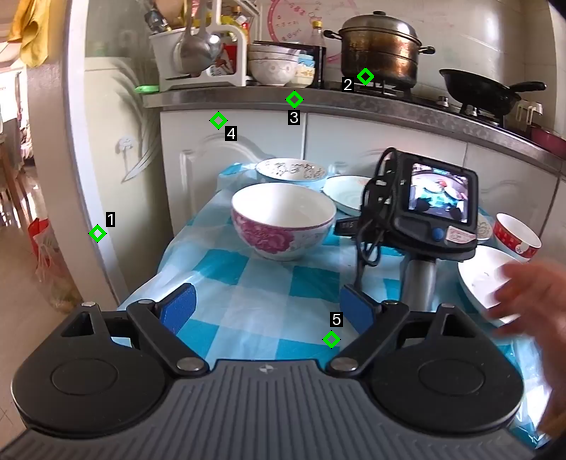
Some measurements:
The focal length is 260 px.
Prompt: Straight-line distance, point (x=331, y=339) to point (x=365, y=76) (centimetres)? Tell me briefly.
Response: Roughly 68.3 centimetres.

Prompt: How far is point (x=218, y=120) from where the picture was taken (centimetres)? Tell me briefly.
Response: Around 68.0 centimetres.

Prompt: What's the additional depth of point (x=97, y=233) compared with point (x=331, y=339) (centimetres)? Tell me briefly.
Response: Roughly 37.2 centimetres farther from the camera.

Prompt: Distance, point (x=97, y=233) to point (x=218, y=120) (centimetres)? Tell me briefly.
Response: Somewhere around 45.7 centimetres.

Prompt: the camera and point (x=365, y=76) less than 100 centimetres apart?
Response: Yes.

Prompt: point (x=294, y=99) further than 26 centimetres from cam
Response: Yes.

